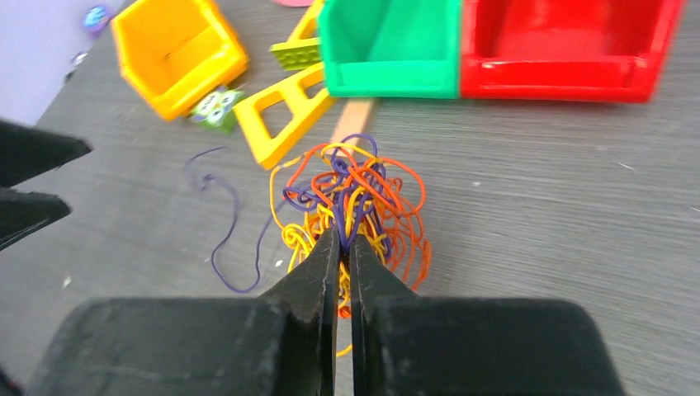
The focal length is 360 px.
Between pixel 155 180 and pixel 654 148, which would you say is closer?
pixel 654 148

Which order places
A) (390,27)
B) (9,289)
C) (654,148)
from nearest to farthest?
(654,148) < (390,27) < (9,289)

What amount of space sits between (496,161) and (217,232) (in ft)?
0.850

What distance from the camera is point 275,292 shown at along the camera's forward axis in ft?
0.277

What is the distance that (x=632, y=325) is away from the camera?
20.1 cm

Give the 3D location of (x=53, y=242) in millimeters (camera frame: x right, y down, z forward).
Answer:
(-373, 54, 440)

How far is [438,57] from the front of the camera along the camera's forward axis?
0.332m

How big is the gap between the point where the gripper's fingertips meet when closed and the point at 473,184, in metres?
0.157

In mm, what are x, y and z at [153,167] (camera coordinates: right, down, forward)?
(-239, -39, 428)

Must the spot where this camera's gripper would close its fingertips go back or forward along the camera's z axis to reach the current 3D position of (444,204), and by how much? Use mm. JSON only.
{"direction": "forward", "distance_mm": 123}

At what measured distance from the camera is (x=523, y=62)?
24.5 cm

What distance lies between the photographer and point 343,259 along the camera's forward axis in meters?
0.127

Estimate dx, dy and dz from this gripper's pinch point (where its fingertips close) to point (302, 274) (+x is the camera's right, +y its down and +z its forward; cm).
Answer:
(-1.0, 0.3, -5.4)

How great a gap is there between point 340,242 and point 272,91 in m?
0.295

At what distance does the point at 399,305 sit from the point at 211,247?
33.8 centimetres

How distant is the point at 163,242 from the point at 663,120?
1.433 feet

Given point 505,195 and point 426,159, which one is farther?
point 426,159

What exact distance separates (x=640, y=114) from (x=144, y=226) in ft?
1.510

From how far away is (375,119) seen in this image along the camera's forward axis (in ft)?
1.089

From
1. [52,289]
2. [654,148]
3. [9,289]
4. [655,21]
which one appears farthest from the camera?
[9,289]

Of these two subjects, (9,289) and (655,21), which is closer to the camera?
(655,21)

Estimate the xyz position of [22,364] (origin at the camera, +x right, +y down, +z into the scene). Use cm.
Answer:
(-34.2, 17.2, 36.8)

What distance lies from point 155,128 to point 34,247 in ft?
0.704

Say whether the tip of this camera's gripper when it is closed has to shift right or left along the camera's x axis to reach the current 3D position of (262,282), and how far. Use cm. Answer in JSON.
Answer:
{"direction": "left", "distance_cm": 7.4}

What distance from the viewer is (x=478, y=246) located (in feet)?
0.821

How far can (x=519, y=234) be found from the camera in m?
0.243

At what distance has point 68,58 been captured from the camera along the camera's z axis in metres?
0.683
